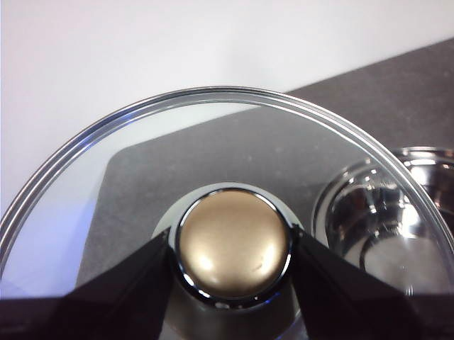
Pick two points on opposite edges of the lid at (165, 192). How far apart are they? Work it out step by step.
Real size ≈ 19.6 cm
Opposite edges: (19, 194), (423, 189)
Size in pixels = √((423 - 19)² + (194 - 189)²) = 404 px
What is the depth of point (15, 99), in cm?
70.6
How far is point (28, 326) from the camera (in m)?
0.052
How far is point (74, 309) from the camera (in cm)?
6.1
